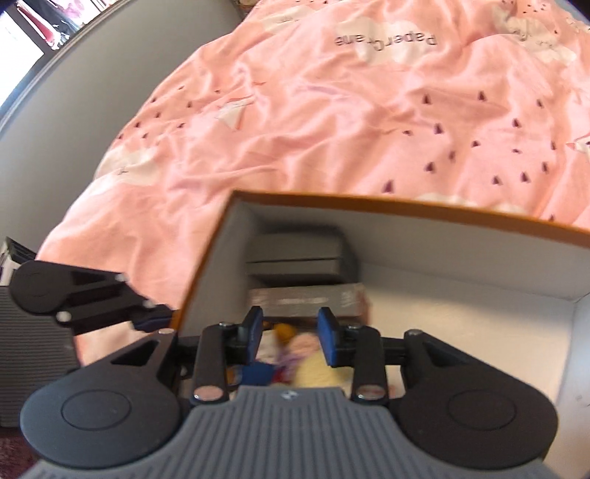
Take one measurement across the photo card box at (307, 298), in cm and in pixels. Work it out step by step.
Actual size ≈ 2.4 cm
Opposite edges: (307, 286), (307, 318)
Size in the image = 318 - 286 = 32 px
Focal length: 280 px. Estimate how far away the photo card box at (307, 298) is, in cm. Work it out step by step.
Distance from the camera = focal length × actual size / size in the image = 280 × 2.4 / 32 = 21.0 cm
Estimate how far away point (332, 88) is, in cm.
32.2
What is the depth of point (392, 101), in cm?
30.0
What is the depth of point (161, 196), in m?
0.33
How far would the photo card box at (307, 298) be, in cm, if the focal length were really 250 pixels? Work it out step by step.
Distance from the camera = focal length × actual size / size in the image = 250 × 2.4 / 32 = 18.8 cm
